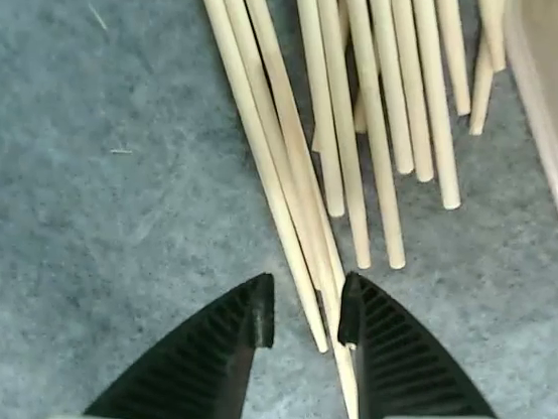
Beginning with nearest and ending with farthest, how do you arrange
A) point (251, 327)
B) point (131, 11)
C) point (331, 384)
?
point (251, 327) → point (131, 11) → point (331, 384)

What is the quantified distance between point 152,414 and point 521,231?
0.14 meters

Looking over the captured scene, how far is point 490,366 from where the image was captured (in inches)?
6.98

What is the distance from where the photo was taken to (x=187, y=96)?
0.15 m

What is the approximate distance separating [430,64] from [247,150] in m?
0.06

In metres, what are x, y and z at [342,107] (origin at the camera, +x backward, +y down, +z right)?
(-0.143, -0.033, 0.020)

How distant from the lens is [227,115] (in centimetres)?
14.8

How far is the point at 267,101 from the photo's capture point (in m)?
0.14

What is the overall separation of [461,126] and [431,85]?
21 millimetres

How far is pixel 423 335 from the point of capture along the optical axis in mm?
100

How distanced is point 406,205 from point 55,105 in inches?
4.69

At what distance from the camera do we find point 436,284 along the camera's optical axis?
16.7 centimetres

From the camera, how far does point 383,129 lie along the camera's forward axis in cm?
14.5

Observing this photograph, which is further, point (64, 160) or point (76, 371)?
point (76, 371)

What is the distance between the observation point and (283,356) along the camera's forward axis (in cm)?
17.5

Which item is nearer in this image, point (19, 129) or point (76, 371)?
point (19, 129)

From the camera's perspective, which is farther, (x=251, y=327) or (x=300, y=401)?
(x=300, y=401)

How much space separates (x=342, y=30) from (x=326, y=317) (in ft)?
0.33

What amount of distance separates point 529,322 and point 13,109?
0.643ft

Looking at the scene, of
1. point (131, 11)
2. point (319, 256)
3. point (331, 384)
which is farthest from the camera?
point (331, 384)

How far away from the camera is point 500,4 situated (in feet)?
0.45

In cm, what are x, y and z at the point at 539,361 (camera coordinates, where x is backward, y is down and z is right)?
(-17.7, 6.1, 10.4)

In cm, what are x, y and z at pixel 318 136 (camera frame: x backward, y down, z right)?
(-14.7, -2.4, 1.3)
